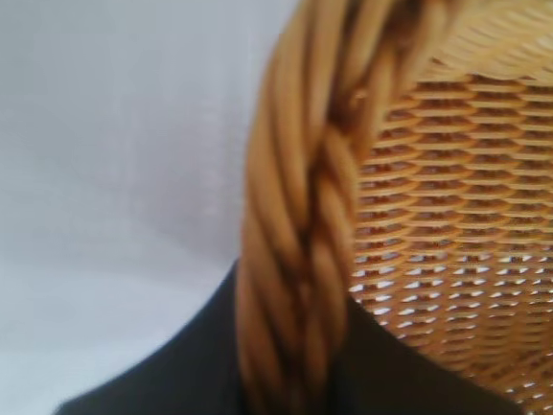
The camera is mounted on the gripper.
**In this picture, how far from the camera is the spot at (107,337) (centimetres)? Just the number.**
20.8

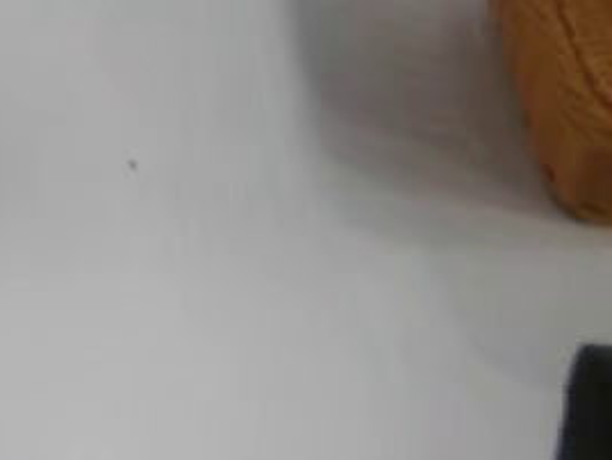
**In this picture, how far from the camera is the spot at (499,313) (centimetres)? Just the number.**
44.3

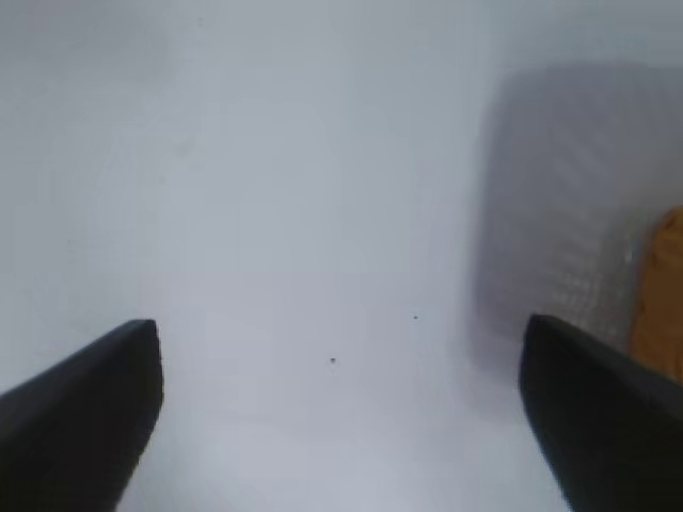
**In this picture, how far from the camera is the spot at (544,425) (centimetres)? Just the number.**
11.3

